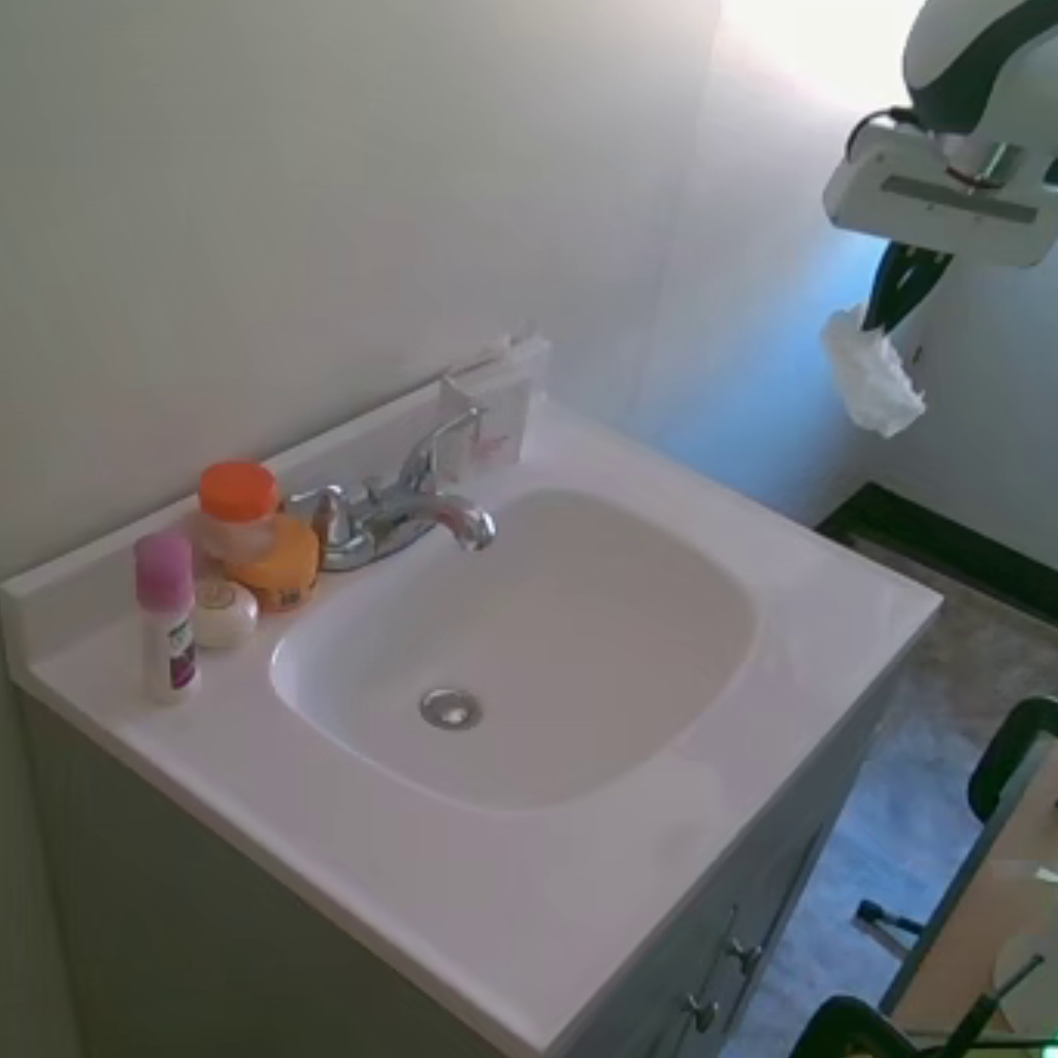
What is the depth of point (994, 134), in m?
0.82
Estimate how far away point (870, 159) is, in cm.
94.1
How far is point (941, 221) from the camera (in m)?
0.99
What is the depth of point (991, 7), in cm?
75.1
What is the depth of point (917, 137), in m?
0.94
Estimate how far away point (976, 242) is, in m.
1.00
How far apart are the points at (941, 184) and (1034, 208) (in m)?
0.09
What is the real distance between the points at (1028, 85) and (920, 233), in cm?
21.2
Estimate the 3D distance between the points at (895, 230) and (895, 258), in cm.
3.5
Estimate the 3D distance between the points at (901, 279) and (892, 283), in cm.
0.8
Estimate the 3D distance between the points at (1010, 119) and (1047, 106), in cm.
2.3
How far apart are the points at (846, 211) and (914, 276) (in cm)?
10.1
